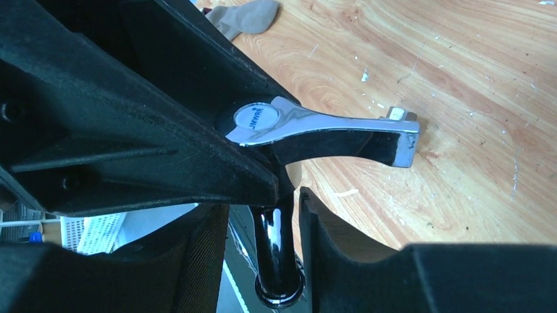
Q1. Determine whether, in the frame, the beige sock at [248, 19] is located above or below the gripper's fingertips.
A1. Above.

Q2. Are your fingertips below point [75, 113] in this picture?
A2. Yes.

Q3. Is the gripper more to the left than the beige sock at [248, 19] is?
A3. No.

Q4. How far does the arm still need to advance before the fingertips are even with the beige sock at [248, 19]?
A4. 41 cm.

